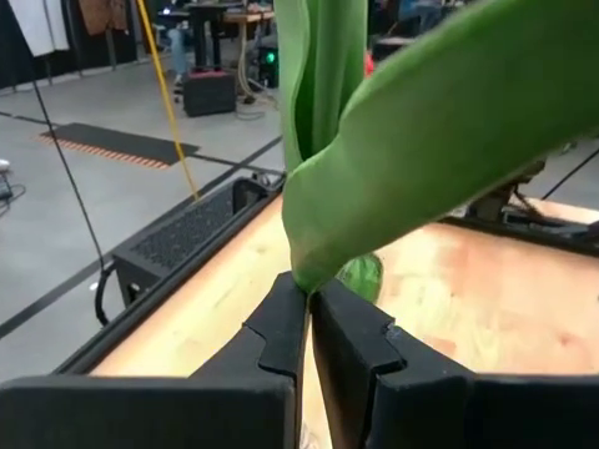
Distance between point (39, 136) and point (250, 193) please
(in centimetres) 357.8
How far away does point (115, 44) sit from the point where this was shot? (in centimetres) 558.4
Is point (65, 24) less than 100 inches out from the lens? No.
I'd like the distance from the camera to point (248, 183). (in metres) 0.764
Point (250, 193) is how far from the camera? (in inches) 30.1
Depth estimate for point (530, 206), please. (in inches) 29.1
